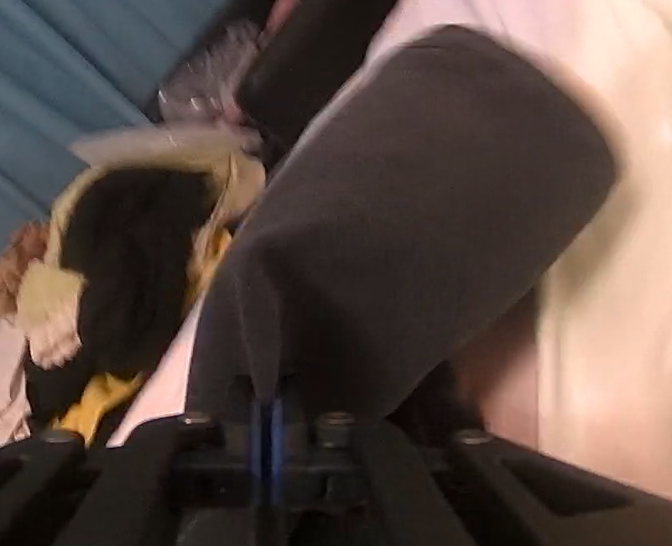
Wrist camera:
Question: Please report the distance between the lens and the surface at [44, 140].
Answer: 131.2 centimeters

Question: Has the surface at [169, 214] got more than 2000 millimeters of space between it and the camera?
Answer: nope

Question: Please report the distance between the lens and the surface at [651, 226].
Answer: 24.9 centimeters

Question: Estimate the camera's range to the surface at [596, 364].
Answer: 23.4 centimeters

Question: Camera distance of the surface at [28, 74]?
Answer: 126.2 centimeters

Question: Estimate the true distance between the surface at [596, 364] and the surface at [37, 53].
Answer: 140.2 centimeters

